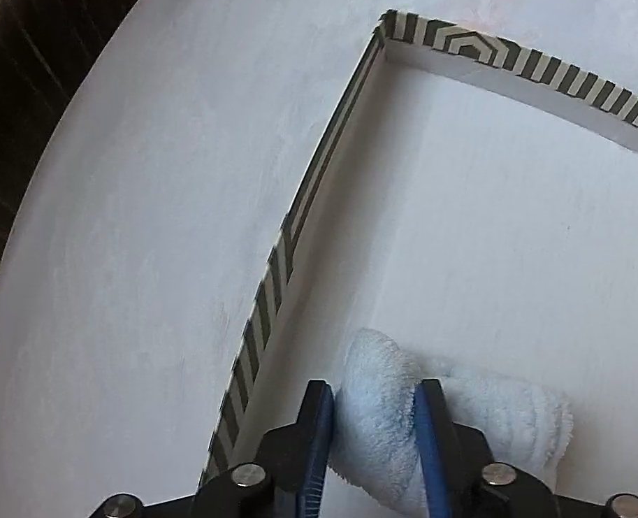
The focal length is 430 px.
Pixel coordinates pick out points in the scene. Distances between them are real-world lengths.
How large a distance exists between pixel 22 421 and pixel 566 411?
220 mm

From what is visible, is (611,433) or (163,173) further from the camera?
(163,173)

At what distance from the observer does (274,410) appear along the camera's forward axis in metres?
0.148

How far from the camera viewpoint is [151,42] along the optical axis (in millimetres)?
222

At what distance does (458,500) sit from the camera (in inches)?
2.65

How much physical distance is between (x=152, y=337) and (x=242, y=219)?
0.061m

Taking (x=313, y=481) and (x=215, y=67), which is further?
(x=215, y=67)

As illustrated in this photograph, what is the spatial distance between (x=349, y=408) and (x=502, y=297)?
3.37 inches

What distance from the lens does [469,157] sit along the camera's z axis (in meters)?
0.187

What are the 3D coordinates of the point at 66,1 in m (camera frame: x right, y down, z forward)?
(-0.222, -0.218, 0.270)

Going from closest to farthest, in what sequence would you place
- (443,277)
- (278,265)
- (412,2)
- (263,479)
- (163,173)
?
(263,479)
(278,265)
(443,277)
(163,173)
(412,2)

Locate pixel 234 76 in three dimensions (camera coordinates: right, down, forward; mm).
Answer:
(-46, -96, 210)

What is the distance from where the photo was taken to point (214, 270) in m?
0.173

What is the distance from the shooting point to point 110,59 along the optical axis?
0.219m

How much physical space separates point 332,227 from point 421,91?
90mm

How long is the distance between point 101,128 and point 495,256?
0.205 m

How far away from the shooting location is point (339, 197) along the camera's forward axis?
0.177 meters

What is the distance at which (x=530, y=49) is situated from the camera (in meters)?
0.169

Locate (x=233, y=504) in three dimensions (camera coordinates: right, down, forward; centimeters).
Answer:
(-1.7, 4.4, 6.8)

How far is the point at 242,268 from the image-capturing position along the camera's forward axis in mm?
173

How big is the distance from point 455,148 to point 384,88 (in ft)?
0.155

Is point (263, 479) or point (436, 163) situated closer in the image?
point (263, 479)

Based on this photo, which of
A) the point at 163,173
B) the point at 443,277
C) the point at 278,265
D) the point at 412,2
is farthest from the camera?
the point at 412,2
